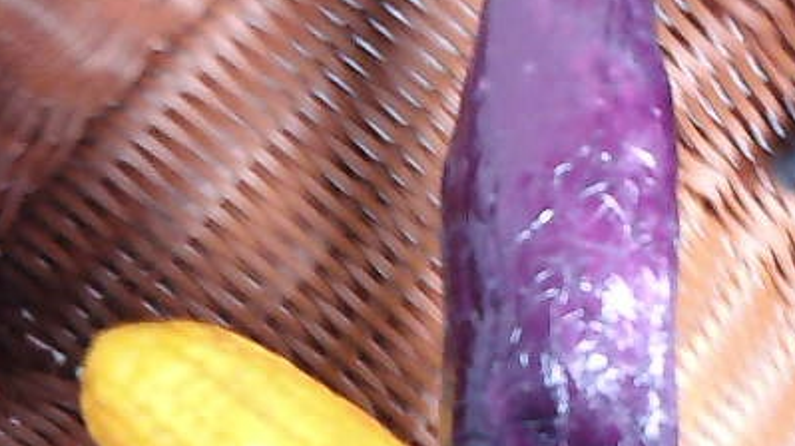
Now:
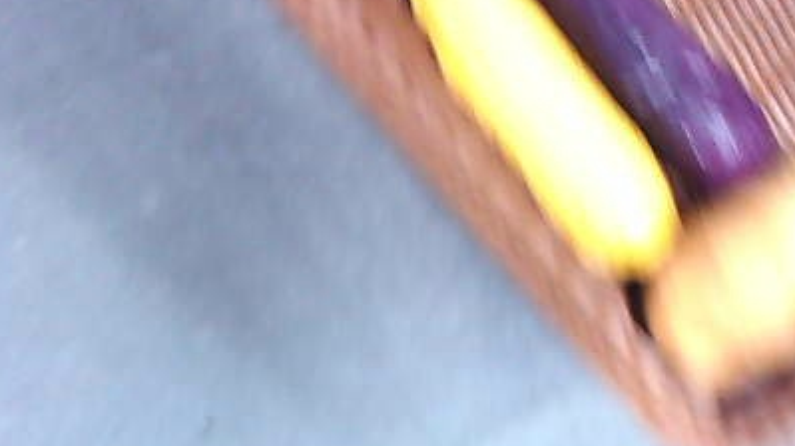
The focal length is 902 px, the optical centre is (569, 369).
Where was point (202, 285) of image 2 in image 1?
out of view
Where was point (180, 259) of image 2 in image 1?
out of view
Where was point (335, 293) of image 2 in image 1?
out of view
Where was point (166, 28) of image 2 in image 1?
out of view
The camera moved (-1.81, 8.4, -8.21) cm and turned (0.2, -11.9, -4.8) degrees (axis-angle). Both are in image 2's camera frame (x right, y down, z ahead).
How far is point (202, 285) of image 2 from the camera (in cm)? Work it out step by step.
Match in image 1: out of view, so can't triangulate
Depth ≈ 40.6 cm
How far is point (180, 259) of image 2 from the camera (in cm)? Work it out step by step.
Match in image 1: out of view, so can't triangulate
Depth ≈ 40.6 cm
